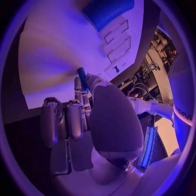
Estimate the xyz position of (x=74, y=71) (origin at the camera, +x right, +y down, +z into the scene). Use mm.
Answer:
(-57, -54, 129)

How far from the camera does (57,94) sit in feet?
0.542

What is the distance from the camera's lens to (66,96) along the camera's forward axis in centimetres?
21.3

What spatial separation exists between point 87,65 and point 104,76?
118mm

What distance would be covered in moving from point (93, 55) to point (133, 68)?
40.5 cm

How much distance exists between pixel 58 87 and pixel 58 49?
0.102m

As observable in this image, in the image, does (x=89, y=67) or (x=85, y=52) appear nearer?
(x=85, y=52)

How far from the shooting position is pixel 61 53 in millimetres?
74

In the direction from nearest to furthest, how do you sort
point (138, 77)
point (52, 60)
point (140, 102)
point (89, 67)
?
point (52, 60), point (89, 67), point (140, 102), point (138, 77)

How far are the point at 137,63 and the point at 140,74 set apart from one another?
0.376m

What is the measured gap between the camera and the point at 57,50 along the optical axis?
0.063 m

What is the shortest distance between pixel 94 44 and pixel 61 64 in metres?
0.073

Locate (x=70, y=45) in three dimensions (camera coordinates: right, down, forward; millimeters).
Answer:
(-43, -71, 70)

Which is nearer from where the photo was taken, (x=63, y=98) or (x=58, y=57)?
(x=58, y=57)

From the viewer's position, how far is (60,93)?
0.561ft

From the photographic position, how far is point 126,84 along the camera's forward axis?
1.527 meters

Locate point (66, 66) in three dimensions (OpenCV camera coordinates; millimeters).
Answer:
(-65, -55, 102)

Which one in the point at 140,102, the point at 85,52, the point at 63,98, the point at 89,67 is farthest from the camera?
the point at 140,102

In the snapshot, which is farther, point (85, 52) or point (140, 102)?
point (140, 102)

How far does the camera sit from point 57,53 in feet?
0.222

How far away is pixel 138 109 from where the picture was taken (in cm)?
38.2

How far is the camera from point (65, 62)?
93 mm

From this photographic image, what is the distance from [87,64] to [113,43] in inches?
2.98
